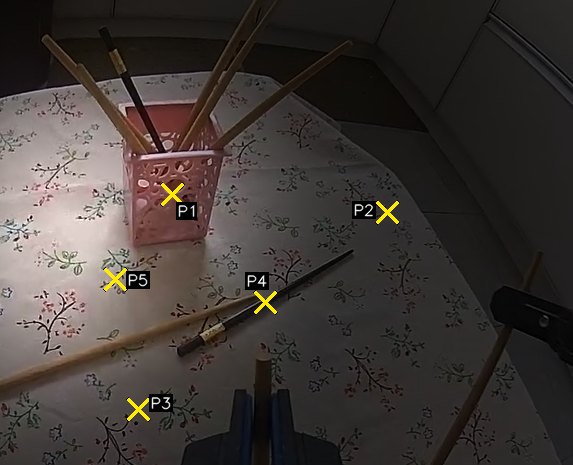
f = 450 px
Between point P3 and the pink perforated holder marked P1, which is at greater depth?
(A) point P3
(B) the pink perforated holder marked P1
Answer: B
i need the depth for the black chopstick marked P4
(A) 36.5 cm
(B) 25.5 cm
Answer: A
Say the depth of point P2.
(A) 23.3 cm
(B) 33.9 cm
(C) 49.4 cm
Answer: C
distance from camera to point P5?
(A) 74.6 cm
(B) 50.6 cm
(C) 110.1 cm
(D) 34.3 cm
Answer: D
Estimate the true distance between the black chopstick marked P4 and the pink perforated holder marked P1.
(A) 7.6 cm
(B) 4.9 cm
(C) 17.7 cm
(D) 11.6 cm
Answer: D
